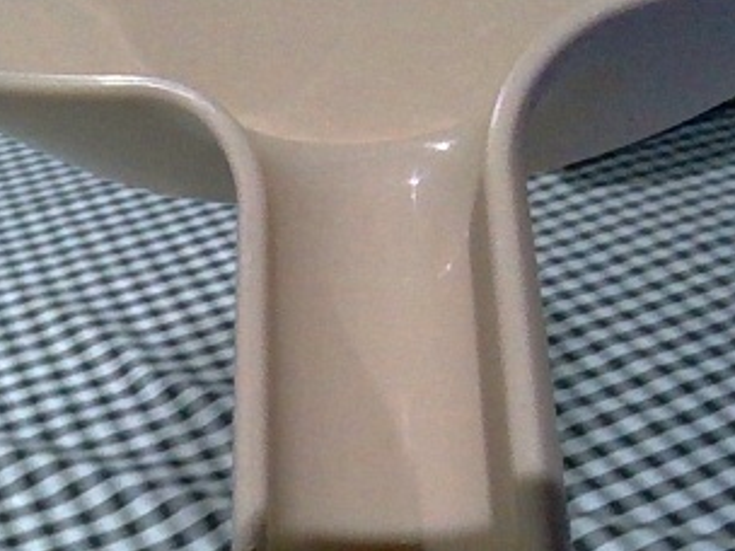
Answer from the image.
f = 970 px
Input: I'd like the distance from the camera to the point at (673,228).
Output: 86.1 cm
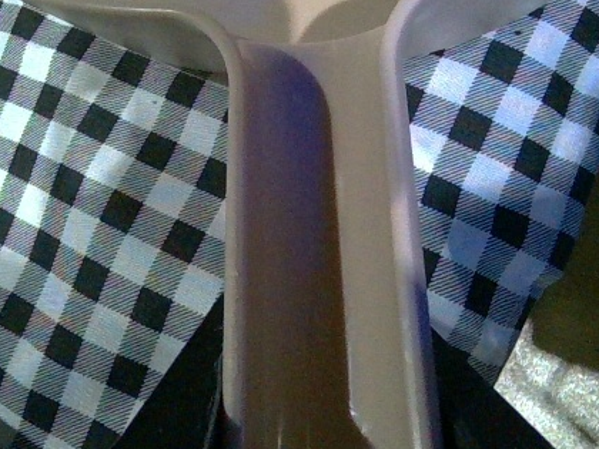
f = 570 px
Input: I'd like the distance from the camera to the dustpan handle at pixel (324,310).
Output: 9.3 cm
